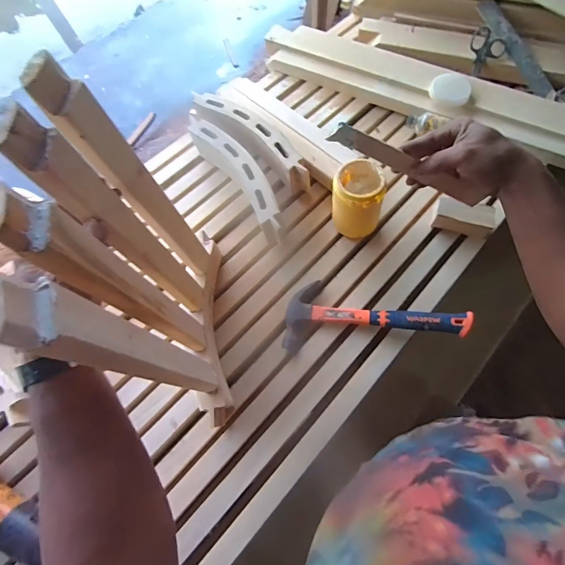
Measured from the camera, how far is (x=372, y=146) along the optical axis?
0.384m

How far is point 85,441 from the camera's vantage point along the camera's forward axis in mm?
324

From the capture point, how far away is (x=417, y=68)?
2.514ft

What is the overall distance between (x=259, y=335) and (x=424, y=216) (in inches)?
16.39

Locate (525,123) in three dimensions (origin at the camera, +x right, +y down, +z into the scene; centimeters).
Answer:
(54.9, -35.8, 68.2)

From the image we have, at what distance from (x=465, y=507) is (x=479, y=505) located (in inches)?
0.41

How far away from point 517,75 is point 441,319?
65.1 cm

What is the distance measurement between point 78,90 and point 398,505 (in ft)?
1.443

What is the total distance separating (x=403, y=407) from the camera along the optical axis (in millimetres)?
670

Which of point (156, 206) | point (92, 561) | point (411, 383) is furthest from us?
point (411, 383)

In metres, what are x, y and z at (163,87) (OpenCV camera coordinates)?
(-0.813, -1.360, 2.303)

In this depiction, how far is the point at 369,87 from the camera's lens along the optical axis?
76.7cm

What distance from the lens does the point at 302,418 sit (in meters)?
0.589

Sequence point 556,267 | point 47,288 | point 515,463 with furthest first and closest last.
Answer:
1. point 556,267
2. point 515,463
3. point 47,288

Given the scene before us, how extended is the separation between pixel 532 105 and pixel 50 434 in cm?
100.6

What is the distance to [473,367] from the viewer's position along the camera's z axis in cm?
65.3

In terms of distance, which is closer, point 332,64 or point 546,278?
point 546,278

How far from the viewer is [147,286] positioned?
1.291 ft

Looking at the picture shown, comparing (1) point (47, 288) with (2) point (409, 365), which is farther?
(2) point (409, 365)

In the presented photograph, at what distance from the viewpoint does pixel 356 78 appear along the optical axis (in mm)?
779

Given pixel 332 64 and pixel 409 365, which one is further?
pixel 332 64

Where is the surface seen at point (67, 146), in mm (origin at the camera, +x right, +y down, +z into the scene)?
(-173, -112, 282)

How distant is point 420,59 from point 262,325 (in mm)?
776
